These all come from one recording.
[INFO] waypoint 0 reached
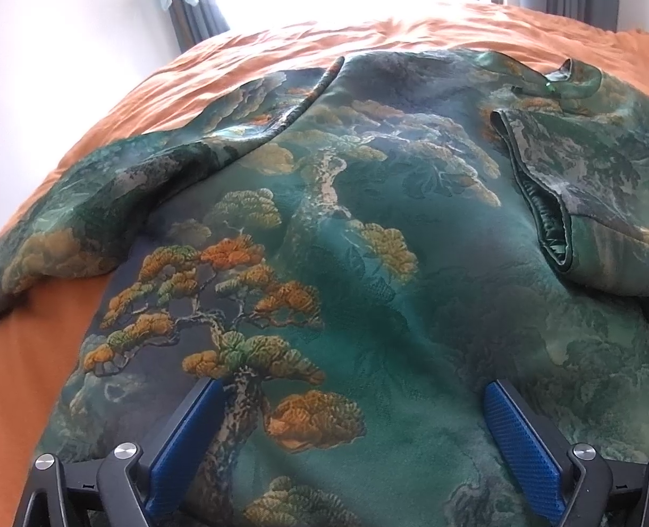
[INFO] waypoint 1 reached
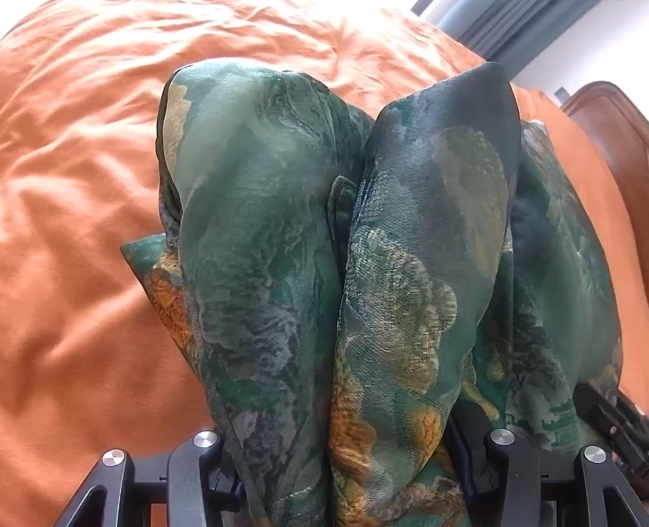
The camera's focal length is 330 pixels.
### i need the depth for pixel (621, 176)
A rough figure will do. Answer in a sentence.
Pixel (621, 176) has a depth from the camera of 108 cm.

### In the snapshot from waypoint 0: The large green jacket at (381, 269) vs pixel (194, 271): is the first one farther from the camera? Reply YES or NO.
NO

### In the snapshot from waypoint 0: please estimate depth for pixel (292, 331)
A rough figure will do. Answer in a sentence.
Measured from the camera, pixel (292, 331) is 11 cm away.

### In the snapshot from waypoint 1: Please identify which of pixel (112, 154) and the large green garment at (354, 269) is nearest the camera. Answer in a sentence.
Between pixel (112, 154) and the large green garment at (354, 269), the one more in the foreground is the large green garment at (354, 269).

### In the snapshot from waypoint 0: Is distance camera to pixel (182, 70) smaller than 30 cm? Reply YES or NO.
NO

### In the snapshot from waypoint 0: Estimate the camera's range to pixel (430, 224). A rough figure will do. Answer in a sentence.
The camera is separated from pixel (430, 224) by 13 cm.

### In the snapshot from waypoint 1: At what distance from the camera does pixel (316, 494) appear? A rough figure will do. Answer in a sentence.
The camera depth at pixel (316, 494) is 7 cm.

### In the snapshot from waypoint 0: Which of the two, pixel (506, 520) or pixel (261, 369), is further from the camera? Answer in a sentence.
Seen from the camera, of pixel (506, 520) and pixel (261, 369) the further one is pixel (261, 369).

